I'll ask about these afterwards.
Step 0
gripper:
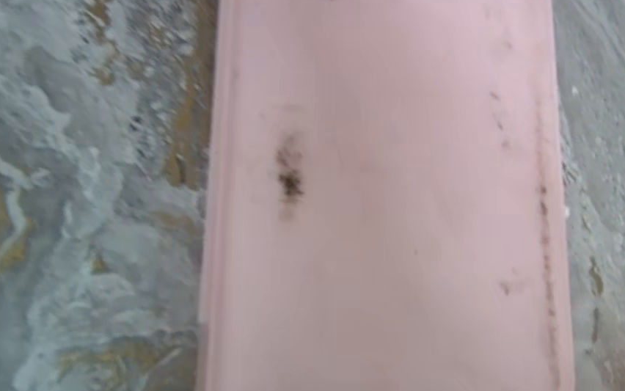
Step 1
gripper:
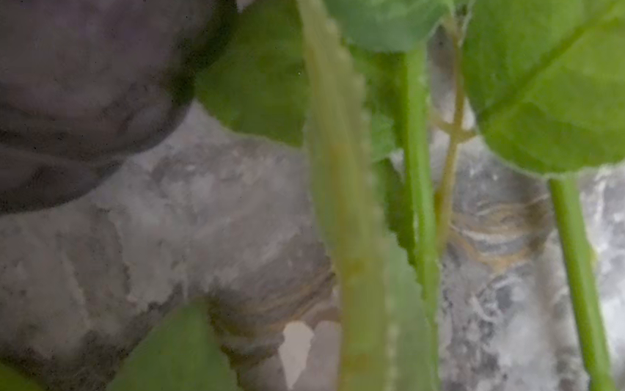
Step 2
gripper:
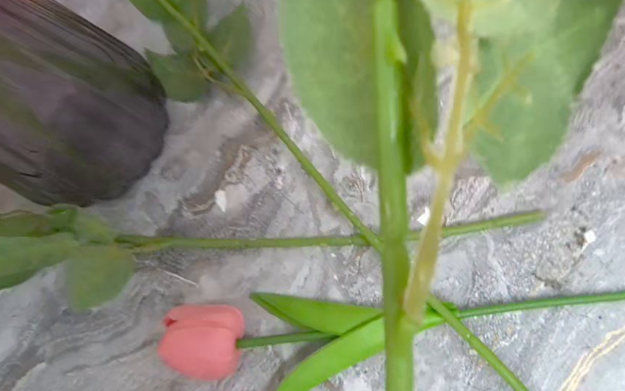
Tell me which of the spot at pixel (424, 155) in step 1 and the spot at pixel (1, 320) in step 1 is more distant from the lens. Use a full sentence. As for the spot at pixel (424, 155) in step 1 and the spot at pixel (1, 320) in step 1, the farther away is the spot at pixel (1, 320) in step 1.
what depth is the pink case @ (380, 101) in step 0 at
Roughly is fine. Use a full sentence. The pink case @ (380, 101) in step 0 appears at a camera distance of 11 centimetres.
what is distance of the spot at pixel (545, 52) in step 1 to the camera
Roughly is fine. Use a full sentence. In camera coordinates, the spot at pixel (545, 52) in step 1 has a depth of 7 centimetres.
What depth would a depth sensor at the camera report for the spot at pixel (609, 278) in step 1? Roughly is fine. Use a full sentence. The camera's distance to the spot at pixel (609, 278) in step 1 comes out to 9 centimetres.
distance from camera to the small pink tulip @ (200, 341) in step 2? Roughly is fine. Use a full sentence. The range from the camera to the small pink tulip @ (200, 341) in step 2 is 27 centimetres.
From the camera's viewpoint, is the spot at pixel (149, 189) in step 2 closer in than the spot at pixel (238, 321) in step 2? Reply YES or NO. NO
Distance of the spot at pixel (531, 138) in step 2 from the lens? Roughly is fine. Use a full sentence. The spot at pixel (531, 138) in step 2 appears at a camera distance of 9 centimetres.
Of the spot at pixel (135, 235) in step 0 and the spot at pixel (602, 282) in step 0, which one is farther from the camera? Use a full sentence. Comparing the spot at pixel (602, 282) in step 0 with the spot at pixel (135, 235) in step 0, the object at greater depth is the spot at pixel (602, 282) in step 0.
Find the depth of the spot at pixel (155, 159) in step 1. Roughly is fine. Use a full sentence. Along the camera's viewing axis, the spot at pixel (155, 159) in step 1 is 10 centimetres out.
